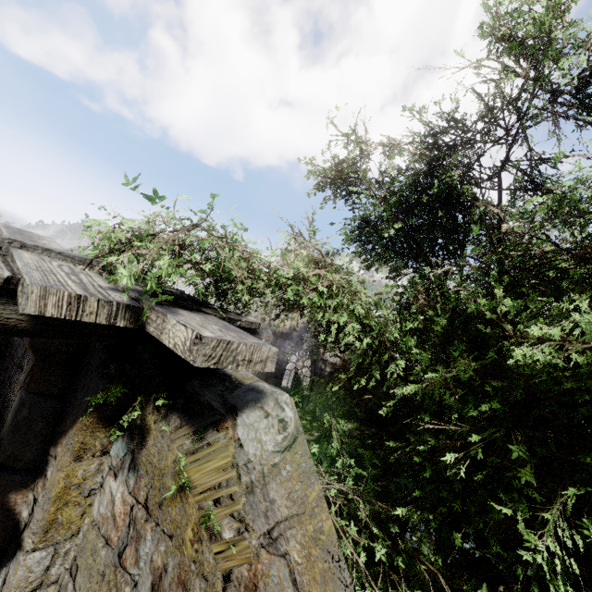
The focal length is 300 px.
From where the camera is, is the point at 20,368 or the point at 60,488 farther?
the point at 20,368

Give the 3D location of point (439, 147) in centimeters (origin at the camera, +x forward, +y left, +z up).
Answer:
(438, -213, 219)

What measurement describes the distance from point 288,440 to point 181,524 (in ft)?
2.93

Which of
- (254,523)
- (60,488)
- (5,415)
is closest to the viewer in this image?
(254,523)

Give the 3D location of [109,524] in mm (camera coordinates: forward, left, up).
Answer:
(2545, 1603, -1968)

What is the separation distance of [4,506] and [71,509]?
0.70 metres

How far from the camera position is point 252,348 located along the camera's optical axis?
169cm

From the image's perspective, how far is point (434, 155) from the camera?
14.1ft

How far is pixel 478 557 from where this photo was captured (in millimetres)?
4090

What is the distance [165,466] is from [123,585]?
92 centimetres

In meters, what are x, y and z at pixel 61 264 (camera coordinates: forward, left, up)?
(2.33, 1.84, 0.25)

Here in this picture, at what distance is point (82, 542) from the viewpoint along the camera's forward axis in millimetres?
2643

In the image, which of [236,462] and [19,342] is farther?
[19,342]

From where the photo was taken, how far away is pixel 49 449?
271 centimetres

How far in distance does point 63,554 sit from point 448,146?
21.9 feet

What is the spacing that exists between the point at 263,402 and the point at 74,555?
7.70ft

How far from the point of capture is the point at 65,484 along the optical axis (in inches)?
96.9

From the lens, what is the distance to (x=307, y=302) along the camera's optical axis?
13.3 ft

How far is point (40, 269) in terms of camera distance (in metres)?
1.82

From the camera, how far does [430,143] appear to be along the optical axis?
15.3 feet

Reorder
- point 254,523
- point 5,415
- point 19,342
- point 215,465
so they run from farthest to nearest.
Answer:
point 19,342 → point 5,415 → point 215,465 → point 254,523

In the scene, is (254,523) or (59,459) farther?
(59,459)

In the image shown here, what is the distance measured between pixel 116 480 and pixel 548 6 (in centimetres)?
705
